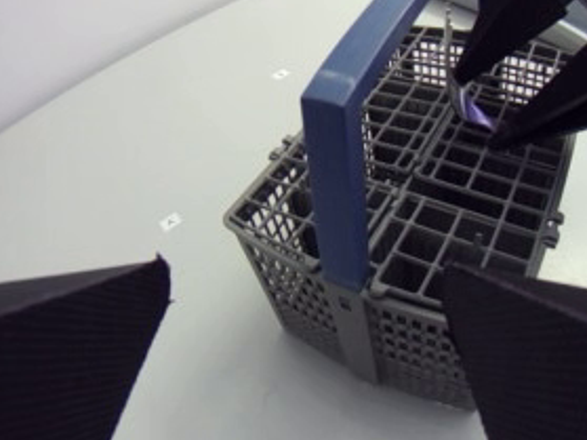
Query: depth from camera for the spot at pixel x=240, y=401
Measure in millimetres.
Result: Depth: 298 millimetres.
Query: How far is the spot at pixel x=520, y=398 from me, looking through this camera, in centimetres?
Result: Its depth is about 7.0 centimetres.
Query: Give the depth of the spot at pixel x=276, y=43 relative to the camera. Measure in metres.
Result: 0.601 metres from the camera.
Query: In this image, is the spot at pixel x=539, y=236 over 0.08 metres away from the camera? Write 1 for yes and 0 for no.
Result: 1
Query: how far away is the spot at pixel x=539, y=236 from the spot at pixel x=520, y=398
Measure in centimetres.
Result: Close to 14.3 centimetres.
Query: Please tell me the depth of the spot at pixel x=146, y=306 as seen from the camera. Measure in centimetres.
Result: Roughly 9.7 centimetres from the viewpoint.
